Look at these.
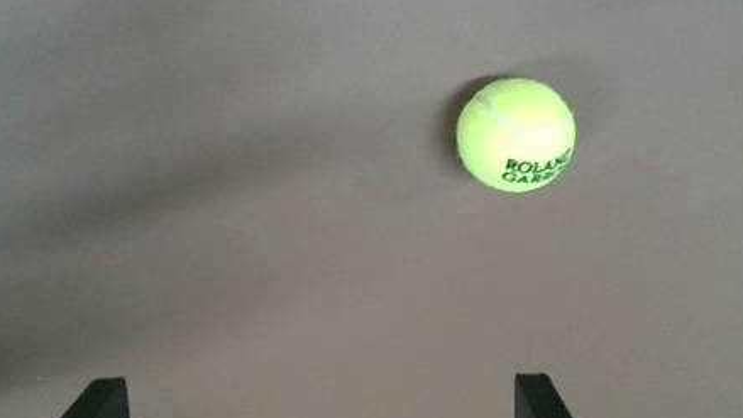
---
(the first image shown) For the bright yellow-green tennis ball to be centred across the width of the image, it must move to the left.
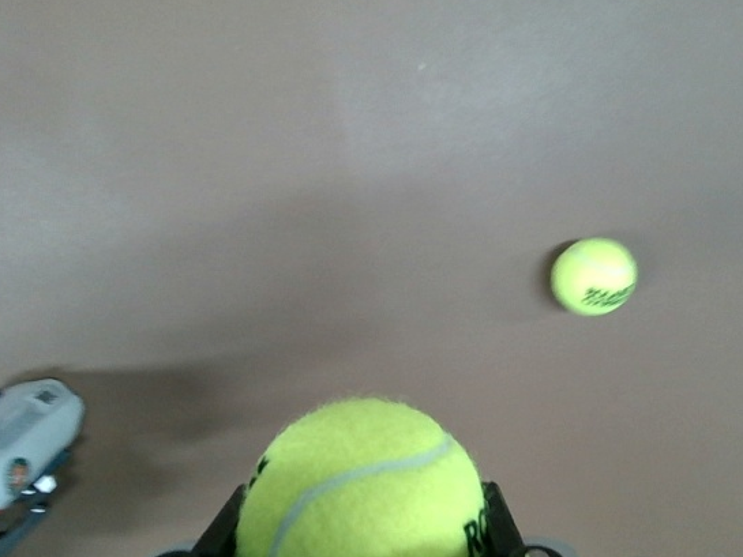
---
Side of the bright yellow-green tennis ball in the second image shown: right.
